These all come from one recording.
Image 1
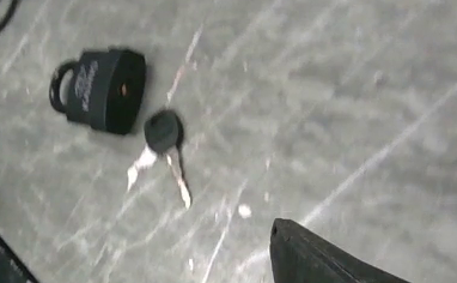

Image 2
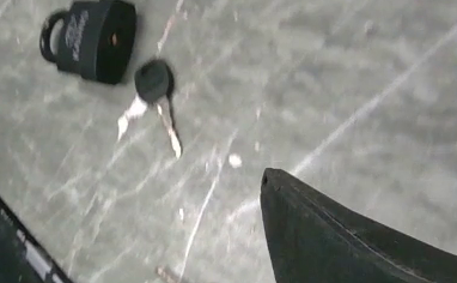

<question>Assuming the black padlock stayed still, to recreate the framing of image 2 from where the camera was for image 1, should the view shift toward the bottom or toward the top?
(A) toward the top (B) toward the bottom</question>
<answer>B</answer>
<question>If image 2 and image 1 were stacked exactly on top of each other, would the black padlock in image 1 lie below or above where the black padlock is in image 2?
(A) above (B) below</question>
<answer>B</answer>
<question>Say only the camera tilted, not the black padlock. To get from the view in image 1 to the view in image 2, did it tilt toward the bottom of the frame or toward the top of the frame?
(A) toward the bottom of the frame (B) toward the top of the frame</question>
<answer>A</answer>
